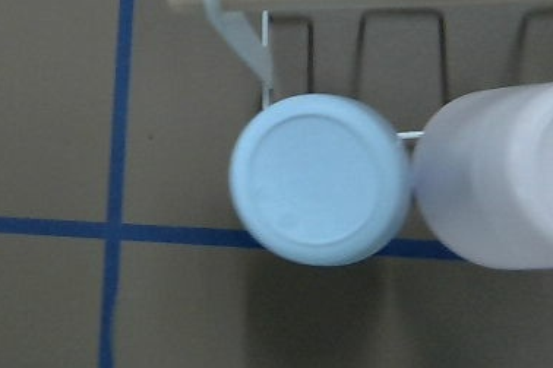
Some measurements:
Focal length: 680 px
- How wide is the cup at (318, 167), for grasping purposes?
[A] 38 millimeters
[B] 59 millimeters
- B
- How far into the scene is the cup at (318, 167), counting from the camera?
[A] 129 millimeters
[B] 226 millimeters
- B
